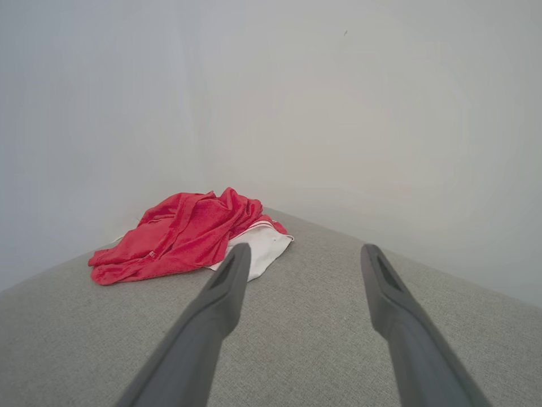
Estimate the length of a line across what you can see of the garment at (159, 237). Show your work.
Actual size: about 26.6 cm
Endpoints: (93, 255), (262, 212)
Size in pixels = sqrt((262 - 93)^2 + (255 - 212)^2) = 174 px
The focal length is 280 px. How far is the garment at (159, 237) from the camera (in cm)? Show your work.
Depth = focal length * actual size / size in pixels = 280 * 26.6 / 174 = 42.8 cm
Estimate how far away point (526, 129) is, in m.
0.426
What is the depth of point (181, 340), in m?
0.067
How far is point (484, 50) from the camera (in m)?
0.421
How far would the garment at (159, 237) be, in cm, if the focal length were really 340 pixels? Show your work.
Depth = focal length * actual size / size in pixels = 340 * 26.6 / 174 = 52.0 cm
